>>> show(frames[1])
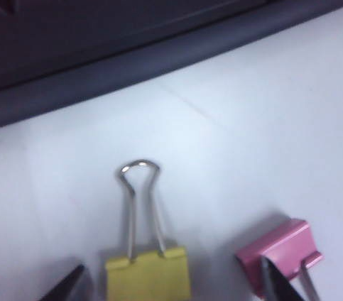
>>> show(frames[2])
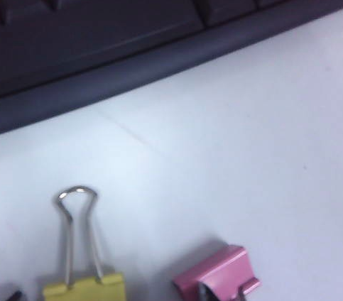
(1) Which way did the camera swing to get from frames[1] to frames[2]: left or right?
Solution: right
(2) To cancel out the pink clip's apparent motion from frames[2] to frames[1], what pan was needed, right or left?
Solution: right
